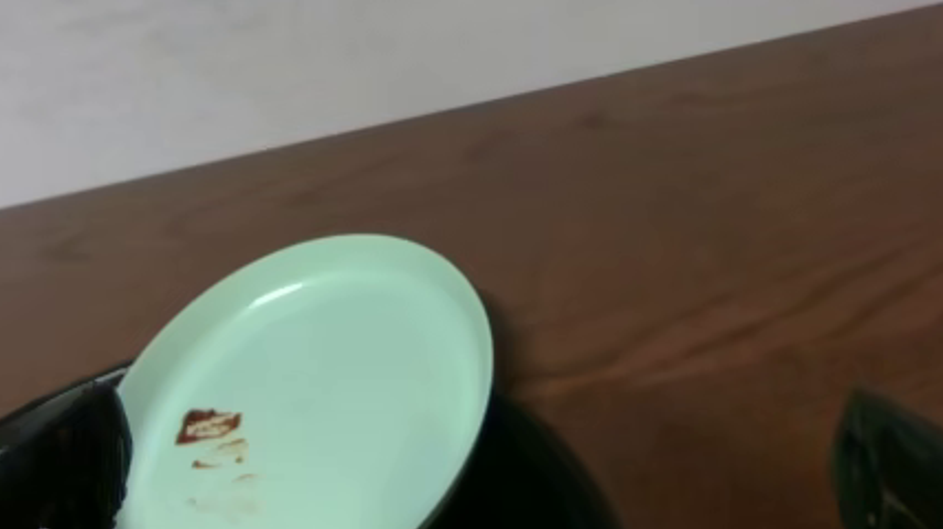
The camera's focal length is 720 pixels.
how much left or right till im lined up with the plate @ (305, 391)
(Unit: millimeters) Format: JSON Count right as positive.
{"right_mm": -76}

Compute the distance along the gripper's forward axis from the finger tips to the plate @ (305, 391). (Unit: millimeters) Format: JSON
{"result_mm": 182}

